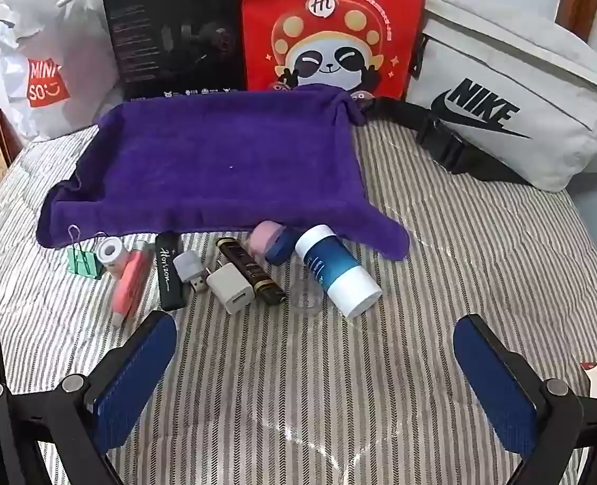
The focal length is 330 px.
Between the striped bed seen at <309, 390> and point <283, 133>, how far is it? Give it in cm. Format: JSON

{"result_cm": 30.5}

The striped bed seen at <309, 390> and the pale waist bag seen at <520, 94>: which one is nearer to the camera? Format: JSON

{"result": "striped bed"}

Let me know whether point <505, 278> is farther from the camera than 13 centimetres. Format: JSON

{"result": true}

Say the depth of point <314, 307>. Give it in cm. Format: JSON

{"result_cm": 26.5}

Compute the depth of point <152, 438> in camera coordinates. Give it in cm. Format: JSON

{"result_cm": 19.4}

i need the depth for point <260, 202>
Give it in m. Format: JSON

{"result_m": 0.284}

